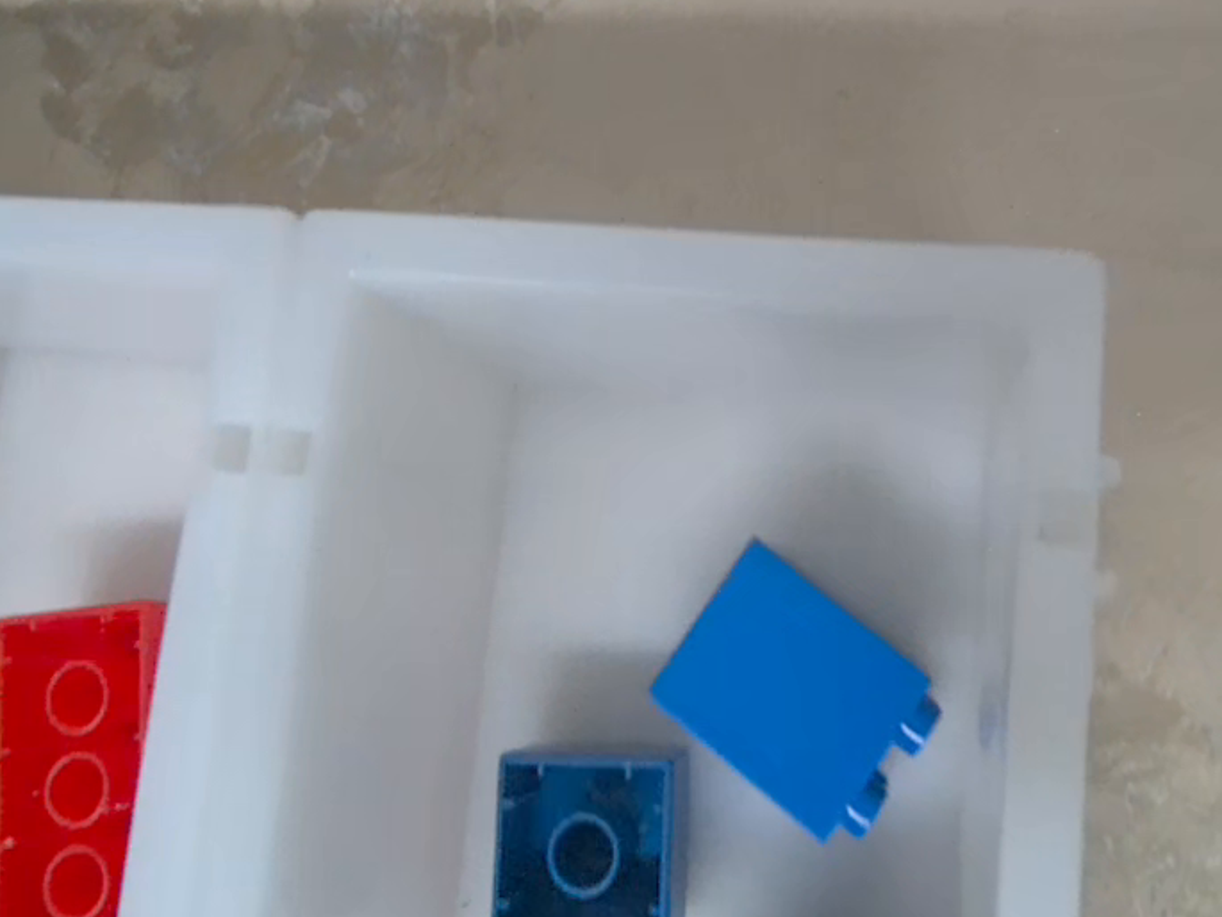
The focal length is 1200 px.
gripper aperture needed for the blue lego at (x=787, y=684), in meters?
0.039 meters

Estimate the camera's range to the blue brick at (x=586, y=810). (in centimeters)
22.1 centimeters

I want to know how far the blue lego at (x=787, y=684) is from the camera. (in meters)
0.207 meters

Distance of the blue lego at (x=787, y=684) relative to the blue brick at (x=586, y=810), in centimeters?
4.6 centimeters

